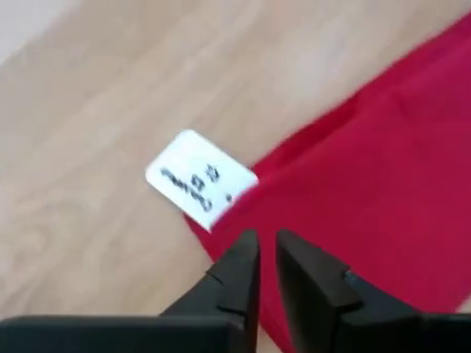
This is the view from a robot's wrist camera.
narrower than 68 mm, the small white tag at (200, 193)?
Yep

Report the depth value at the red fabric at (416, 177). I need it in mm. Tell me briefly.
About 193 mm.

